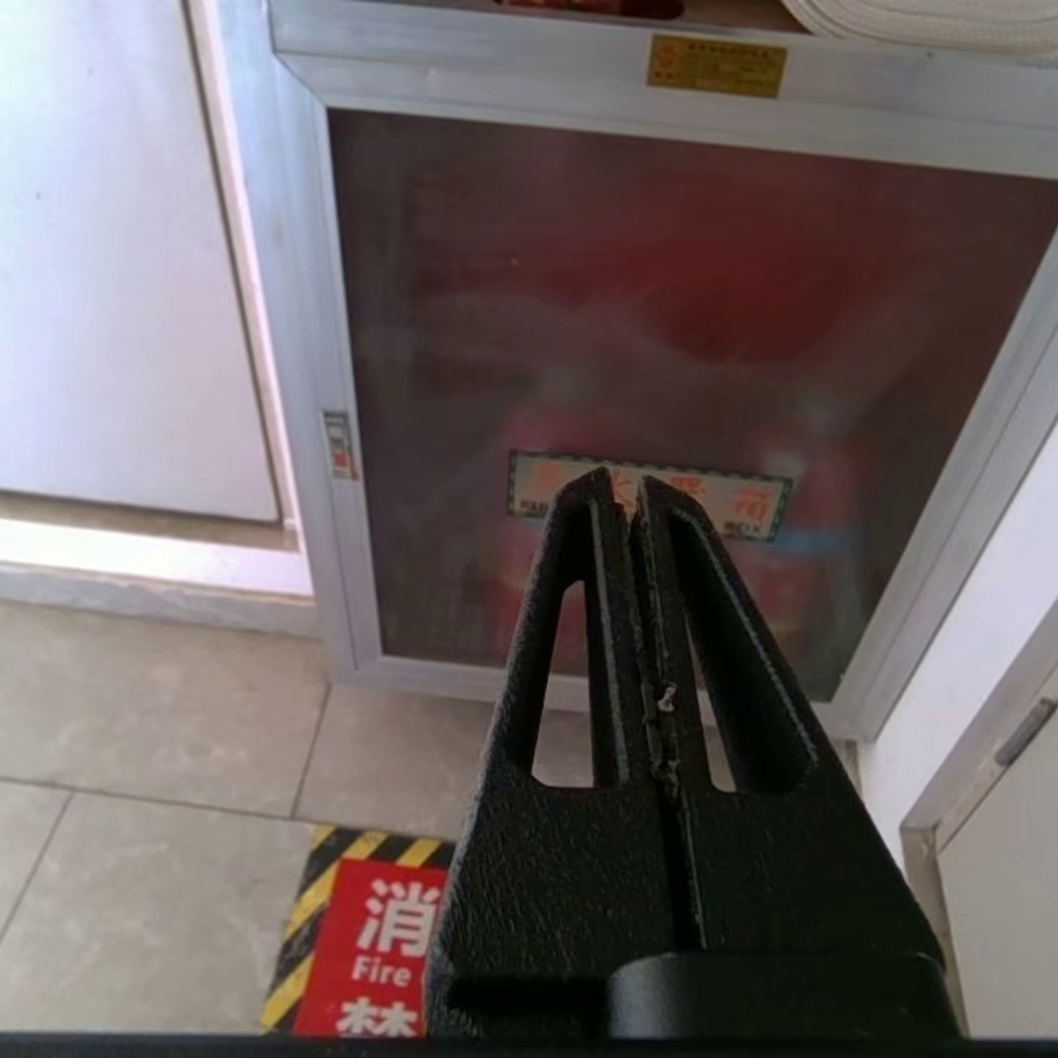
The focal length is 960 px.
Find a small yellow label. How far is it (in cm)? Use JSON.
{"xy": [700, 63], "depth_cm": 66.2}
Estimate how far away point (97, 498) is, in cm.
136.1
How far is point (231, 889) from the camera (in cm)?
120.5
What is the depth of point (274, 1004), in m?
1.109
